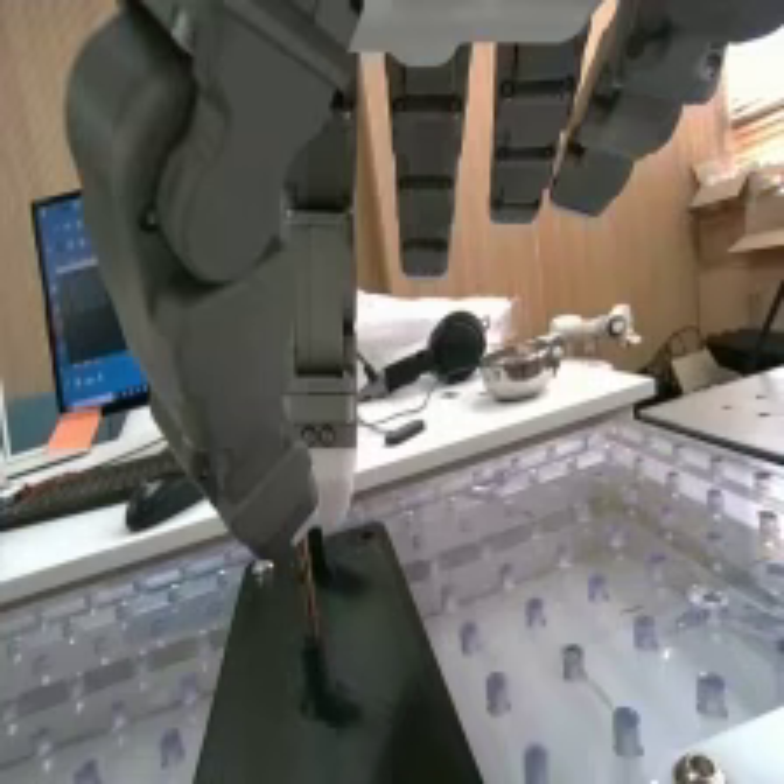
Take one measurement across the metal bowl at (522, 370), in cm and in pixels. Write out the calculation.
Actual span ~ 11.4 cm
Endpoints: (483, 380), (558, 362)
Apparent span = sqrt((558 - 483)**2 + (380 - 362)**2) = 77 px
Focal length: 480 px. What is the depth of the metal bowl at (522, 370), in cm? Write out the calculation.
Distance = focal length * actual span / apparent span = 480 * 11.4 / 77 = 71.1 cm
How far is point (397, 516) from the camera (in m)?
0.260
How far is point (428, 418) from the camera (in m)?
0.723
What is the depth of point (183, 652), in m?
0.189
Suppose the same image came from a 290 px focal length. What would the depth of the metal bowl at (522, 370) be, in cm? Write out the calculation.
Distance = focal length * actual span / apparent span = 290 * 11.4 / 77 = 42.9 cm
